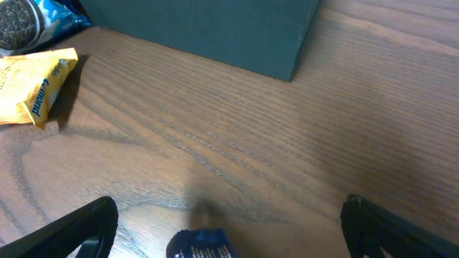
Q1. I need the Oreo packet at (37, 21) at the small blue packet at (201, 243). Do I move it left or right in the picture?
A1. right

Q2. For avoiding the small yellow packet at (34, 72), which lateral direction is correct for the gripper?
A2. right

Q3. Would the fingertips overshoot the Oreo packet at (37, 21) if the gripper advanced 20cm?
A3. yes

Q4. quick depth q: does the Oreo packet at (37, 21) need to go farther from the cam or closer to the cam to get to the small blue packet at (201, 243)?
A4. closer

